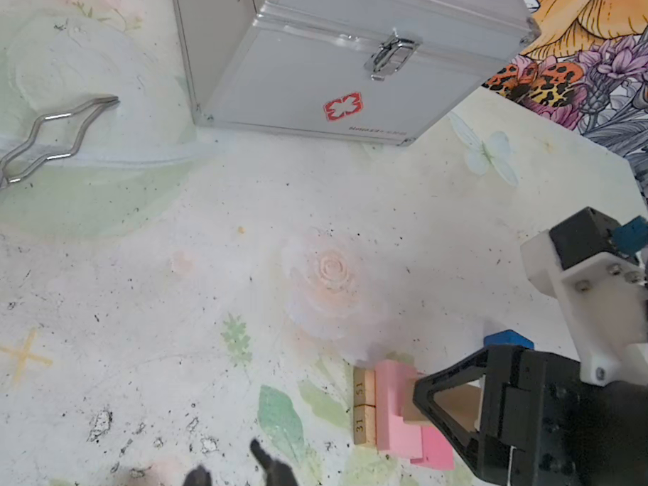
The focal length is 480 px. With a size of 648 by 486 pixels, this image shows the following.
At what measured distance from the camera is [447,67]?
42.5cm

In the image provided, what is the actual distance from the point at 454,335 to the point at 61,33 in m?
0.421

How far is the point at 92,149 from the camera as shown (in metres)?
0.331

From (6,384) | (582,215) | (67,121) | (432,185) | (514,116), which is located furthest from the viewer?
(514,116)

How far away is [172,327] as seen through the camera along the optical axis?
31.8 centimetres

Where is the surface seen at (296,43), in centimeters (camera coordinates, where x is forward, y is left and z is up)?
(34.1, 2.2, 13.4)

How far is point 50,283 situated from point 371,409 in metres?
0.241

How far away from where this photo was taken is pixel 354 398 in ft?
1.243

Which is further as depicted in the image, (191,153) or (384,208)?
(384,208)

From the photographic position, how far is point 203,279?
0.345 meters

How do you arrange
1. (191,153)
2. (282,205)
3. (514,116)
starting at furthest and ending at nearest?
(514,116) → (282,205) → (191,153)

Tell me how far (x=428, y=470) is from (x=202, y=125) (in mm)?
316

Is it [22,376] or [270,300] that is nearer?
[22,376]

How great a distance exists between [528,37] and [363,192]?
179 mm

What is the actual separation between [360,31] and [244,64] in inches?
3.44

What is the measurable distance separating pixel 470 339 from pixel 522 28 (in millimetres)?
255

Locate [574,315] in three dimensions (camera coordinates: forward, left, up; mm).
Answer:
(288, -131, -35)

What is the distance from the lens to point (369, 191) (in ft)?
1.585

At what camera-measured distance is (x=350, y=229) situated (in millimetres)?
450

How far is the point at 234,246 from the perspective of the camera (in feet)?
1.218

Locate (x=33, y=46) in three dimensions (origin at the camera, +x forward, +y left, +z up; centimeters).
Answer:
(33.4, 22.6, 14.3)

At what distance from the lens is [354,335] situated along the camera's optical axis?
1.329ft

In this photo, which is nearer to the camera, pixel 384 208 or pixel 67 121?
pixel 67 121
